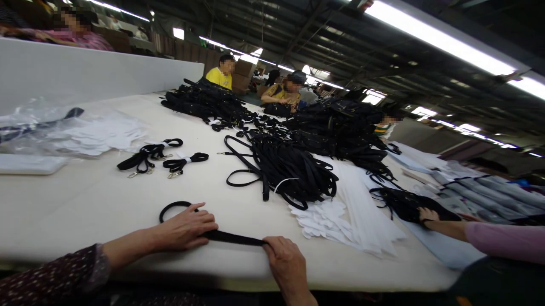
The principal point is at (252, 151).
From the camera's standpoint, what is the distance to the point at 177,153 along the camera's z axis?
1.942 ft

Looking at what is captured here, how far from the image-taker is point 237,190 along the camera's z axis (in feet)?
1.658

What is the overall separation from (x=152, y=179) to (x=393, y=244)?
890 mm

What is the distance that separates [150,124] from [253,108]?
105.0 cm

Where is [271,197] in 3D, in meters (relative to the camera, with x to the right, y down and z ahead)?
(0.071, 0.228, 0.514)

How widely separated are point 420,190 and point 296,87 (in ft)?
5.242

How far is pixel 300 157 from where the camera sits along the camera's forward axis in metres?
0.612

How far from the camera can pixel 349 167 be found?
92.2 cm

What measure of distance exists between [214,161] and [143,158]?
260 mm

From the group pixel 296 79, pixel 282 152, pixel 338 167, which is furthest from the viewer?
pixel 296 79

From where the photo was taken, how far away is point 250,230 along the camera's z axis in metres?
0.391

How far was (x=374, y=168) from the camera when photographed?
0.995 m

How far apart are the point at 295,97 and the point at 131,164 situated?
176.3 cm

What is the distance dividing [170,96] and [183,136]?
46.3cm

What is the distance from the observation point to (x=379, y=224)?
0.531m

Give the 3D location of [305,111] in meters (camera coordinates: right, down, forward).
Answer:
(0.423, -0.440, 1.092)

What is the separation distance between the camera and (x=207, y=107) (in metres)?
0.955

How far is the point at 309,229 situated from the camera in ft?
1.445

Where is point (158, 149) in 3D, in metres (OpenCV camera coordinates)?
(-0.381, -0.014, 0.551)

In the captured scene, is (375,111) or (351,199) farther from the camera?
(375,111)

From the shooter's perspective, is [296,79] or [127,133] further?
[296,79]

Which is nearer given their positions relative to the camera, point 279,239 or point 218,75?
point 279,239

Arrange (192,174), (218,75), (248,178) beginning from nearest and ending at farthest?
(192,174), (248,178), (218,75)
